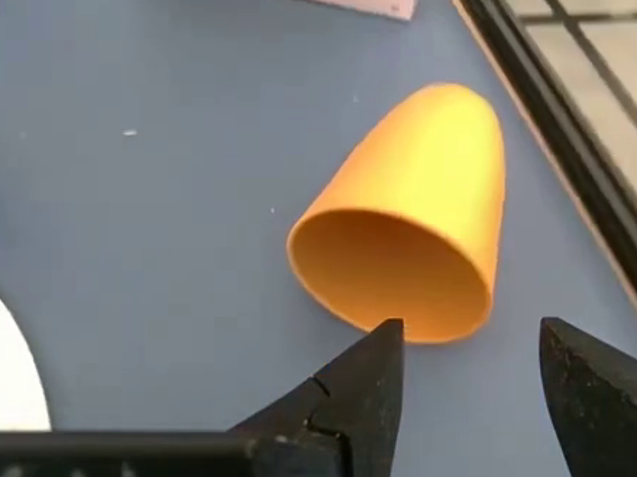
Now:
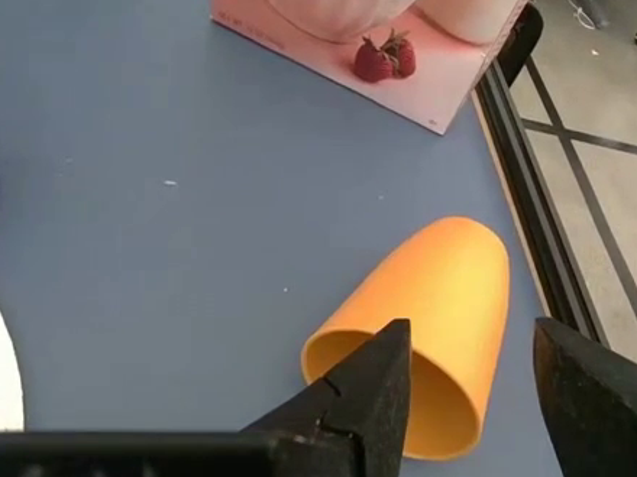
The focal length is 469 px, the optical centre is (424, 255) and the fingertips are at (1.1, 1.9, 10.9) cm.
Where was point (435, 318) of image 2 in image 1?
[426, 186]
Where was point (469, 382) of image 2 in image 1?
[473, 248]
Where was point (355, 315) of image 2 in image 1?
[339, 194]
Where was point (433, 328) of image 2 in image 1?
[426, 197]
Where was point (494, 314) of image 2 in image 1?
[492, 172]
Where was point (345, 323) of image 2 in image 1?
[328, 203]
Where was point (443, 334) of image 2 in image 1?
[438, 201]
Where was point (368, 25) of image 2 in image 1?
out of view
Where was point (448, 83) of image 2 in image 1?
out of view
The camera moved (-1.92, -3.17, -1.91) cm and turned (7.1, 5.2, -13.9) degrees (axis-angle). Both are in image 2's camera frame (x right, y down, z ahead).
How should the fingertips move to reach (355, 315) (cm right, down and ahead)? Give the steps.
Same point in image 1: (339, 194)
Lens distortion: small
With the camera's turn undone = (339, 194) rotated by (-7.1, -5.2, 13.9) degrees = (306, 227)
Disparity in y = 227 - 315 = -88 px
Pixels from centre = 227 - 255 = -28 px
Depth = (focal length · move down - pixels from centre · move ahead) / disparity = (469 · (-3.17) - (-28) · (-1.91)) / (-88) = (-1486.73 - 53.48) / (-88) = -1540.21 / (-88) = 17.5 cm
Right of the camera = (x - centre x) · depth / focal length = (355 - 424) · 17.5 / 469 = -2.6 cm
Down from the camera = (y - centre y) · depth / focal length = (315 - 255) · 17.5 / 469 = 2.2 cm
Offset = (right, down, depth) - fingertips = (-2.6, 2.2, 17.5) - (1.1, 1.9, 10.9) = (-3.7, 0.3, 6.6) cm
Would the fingertips close on that exact spot? no
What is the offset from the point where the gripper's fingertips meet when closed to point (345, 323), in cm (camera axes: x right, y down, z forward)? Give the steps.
Same point in image 1: (328, 203)
Lens distortion: small
With the camera's turn undone = (328, 203) rotated by (-7.1, -5.2, 13.9) degrees = (293, 233)
Disparity in y = 233 - 323 = -90 px
Pixels from centre = 233 - 255 = -22 px
Depth = (focal length · move down - pixels from centre · move ahead) / disparity = (469 · (-3.17) - (-22) · (-1.91)) / (-90) = (-1486.73 - 42.02) / (-90) = -1528.75 / (-90) = 17.0 cm
Right of the camera = (x - centre x) · depth / focal length = (345 - 424) · 17.0 / 469 = -2.9 cm
Down from the camera = (y - centre y) · depth / focal length = (323 - 255) · 17.0 / 469 = 2.5 cm
Offset = (right, down, depth) - fingertips = (-2.9, 2.5, 17.0) - (1.1, 1.9, 10.9) = (-4.0, 0.6, 6.1) cm
Would the fingertips close on that exact spot? no
